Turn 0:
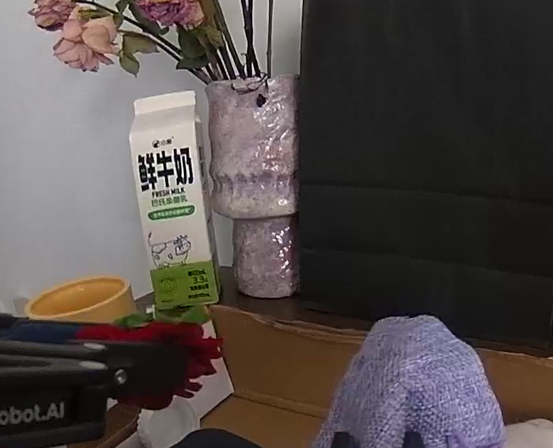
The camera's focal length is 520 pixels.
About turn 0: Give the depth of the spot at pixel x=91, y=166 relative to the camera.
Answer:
0.889 metres
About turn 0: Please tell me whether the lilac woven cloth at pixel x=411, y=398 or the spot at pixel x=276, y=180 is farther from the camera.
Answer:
the spot at pixel x=276, y=180
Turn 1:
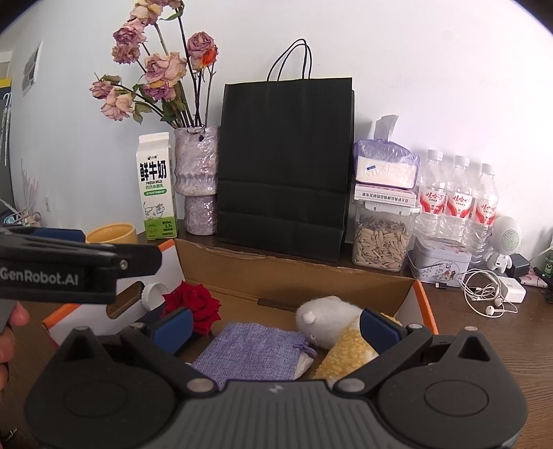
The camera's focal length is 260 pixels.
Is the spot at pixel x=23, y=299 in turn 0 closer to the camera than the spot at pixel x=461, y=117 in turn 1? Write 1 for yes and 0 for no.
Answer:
0
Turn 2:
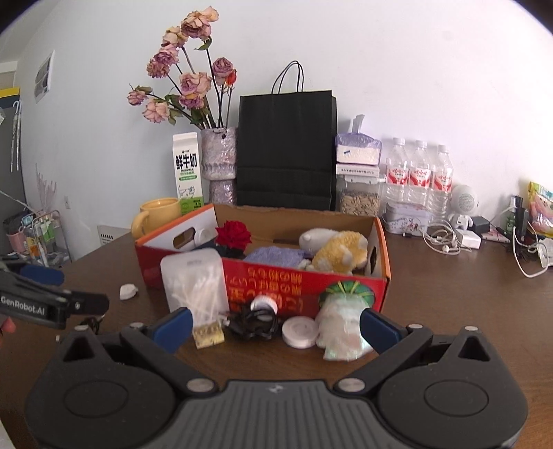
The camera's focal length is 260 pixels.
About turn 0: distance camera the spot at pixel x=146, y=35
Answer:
0.539 metres
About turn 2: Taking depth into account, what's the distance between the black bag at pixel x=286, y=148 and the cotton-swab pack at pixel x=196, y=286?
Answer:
0.465 metres
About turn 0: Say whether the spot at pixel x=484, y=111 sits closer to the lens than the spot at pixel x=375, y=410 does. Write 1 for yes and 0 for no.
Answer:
0
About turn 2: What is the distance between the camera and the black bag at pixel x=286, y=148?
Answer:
0.597 metres
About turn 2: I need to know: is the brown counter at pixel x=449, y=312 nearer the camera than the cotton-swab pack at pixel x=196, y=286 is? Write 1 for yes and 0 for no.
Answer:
0
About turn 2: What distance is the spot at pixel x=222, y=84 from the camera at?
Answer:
0.522 metres
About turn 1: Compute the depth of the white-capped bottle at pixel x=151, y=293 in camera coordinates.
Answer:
0.292 metres
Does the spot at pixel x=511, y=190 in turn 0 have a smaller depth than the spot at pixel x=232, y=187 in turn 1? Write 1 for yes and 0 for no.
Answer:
1
